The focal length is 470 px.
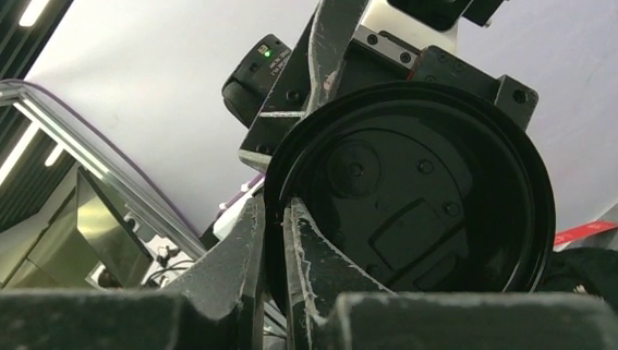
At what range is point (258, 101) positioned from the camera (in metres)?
0.314

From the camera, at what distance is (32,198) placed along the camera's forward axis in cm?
469.0

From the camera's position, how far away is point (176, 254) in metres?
0.921

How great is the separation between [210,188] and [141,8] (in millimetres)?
361

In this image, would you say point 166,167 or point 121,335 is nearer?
point 121,335

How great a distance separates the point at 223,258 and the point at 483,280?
4.08 inches

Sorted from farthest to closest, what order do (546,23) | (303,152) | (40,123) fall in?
(40,123) > (546,23) > (303,152)

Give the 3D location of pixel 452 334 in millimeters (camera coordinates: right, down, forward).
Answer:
(10, 11, 33)

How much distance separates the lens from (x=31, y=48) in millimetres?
2978

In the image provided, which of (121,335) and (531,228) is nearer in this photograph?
(121,335)

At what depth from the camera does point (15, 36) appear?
9.125 ft

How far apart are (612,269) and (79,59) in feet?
3.042

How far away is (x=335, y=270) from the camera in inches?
3.46

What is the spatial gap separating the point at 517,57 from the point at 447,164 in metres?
0.726

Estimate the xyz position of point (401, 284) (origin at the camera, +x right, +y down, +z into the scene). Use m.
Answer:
(0.031, 0.036, 0.162)

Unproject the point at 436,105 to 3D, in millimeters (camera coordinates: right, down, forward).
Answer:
(39, -22, 147)

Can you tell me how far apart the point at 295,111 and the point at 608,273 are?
1.870 feet

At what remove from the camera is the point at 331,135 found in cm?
14.8

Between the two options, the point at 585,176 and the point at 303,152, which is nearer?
the point at 303,152

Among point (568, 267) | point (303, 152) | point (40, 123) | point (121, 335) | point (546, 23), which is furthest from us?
point (40, 123)

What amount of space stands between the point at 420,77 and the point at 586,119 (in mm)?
696

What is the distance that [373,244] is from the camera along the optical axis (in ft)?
0.522

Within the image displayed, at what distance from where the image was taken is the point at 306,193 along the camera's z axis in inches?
6.05
